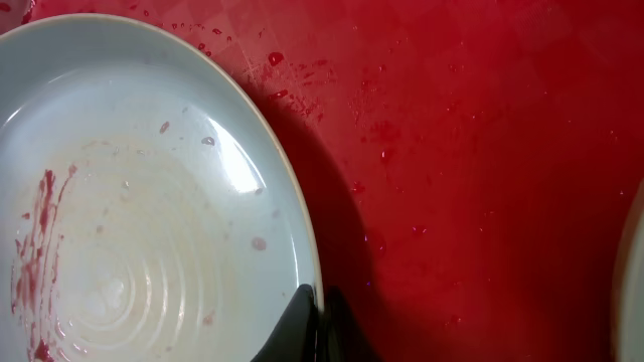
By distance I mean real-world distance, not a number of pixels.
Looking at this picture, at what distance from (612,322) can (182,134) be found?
137 millimetres

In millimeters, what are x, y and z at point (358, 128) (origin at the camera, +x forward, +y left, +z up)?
(101, -12, 16)

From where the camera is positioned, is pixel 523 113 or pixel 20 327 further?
pixel 20 327

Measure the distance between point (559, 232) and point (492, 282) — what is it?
0.86 inches

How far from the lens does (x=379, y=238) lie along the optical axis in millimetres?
98

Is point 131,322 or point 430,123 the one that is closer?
point 430,123

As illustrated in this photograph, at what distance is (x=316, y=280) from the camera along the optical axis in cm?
9.3

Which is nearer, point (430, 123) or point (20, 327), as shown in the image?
point (430, 123)

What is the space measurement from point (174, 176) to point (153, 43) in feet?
0.15

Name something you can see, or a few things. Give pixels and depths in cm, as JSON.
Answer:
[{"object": "plate", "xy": [151, 221], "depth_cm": 11.6}, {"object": "tray", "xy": [483, 151], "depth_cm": 9.2}]

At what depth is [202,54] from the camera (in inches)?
4.26

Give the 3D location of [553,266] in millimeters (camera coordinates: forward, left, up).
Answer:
(87, -63, -23)

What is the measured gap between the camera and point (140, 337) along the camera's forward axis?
0.12 metres

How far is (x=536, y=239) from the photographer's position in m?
0.09

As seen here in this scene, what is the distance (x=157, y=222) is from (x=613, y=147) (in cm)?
14.0

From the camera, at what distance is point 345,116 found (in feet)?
0.34

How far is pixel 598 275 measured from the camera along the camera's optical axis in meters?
0.08

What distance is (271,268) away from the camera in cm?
10.5
